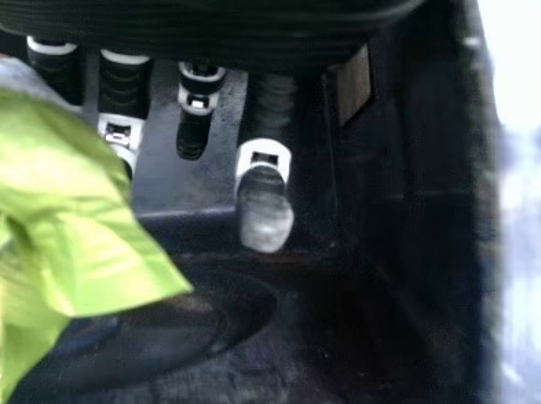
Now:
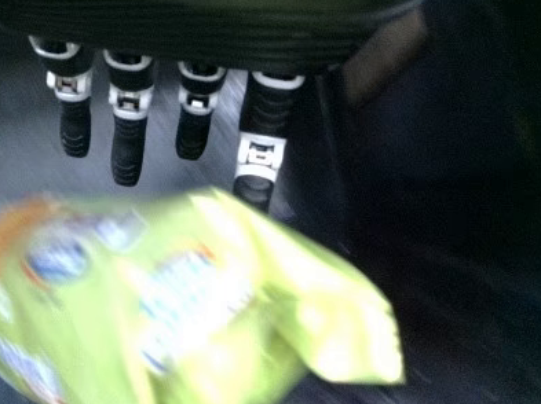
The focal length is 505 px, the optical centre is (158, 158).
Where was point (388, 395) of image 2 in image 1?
[296, 361]
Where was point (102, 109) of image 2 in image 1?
hidden
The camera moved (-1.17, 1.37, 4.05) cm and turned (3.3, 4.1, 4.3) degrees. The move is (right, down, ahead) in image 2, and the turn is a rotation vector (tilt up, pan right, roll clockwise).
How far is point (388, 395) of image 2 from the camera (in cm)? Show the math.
In image 1: (296, 361)
Lens distortion: too large to triangulate
Depth ≈ 8.3 cm
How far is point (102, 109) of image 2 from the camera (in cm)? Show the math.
In image 1: hidden, so can't triangulate
Depth ≈ 33.6 cm
